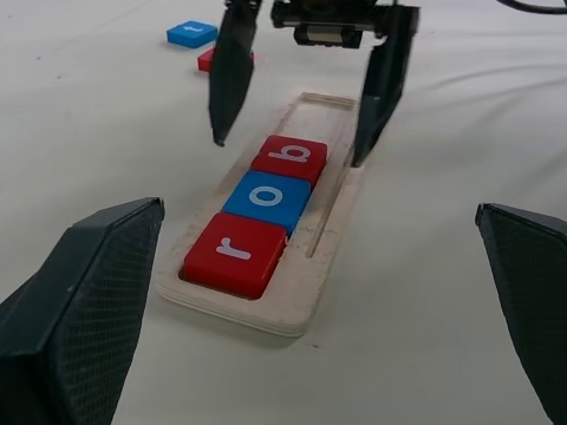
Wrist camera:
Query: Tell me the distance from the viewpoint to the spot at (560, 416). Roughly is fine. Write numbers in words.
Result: Seven centimetres
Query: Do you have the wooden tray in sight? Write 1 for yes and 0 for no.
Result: 1
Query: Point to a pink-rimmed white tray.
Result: Can't see any pink-rimmed white tray
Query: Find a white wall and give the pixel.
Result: No white wall in this image
